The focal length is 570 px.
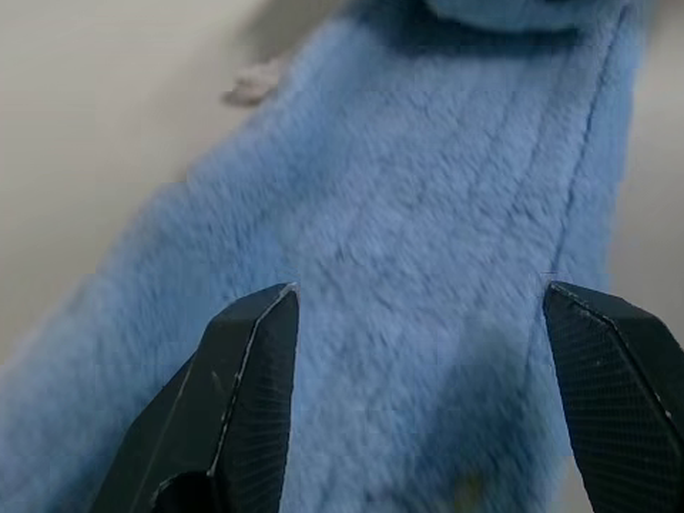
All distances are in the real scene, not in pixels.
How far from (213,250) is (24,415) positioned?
45mm

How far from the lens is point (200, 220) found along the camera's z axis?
12.1 cm

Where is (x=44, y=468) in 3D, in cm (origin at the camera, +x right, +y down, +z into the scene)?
(-4.4, 3.2, 8.6)

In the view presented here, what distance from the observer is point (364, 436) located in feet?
0.320

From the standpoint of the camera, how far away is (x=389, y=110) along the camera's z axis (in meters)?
0.158

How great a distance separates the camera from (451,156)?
0.145 meters

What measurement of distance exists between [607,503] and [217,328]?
0.191ft

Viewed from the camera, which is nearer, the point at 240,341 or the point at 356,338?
the point at 240,341

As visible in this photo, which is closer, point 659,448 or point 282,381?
point 659,448

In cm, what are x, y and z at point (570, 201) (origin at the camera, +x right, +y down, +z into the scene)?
(5.5, -1.3, 13.4)

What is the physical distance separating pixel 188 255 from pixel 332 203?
0.120ft

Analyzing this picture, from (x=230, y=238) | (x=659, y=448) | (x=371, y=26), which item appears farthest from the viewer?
(x=371, y=26)

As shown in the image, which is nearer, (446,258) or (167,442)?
(167,442)

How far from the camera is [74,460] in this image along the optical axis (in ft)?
0.288

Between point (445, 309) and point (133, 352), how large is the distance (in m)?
0.060

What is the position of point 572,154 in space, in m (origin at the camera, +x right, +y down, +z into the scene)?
(0.061, -0.027, 0.146)

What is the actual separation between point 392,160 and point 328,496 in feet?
0.277

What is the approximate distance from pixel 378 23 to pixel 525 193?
0.079 metres

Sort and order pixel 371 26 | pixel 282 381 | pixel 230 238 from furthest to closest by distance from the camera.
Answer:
pixel 371 26 → pixel 230 238 → pixel 282 381

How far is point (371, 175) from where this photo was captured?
0.462ft

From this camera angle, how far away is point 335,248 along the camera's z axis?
0.126 m

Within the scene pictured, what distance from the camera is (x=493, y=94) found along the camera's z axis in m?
0.161

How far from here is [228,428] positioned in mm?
64
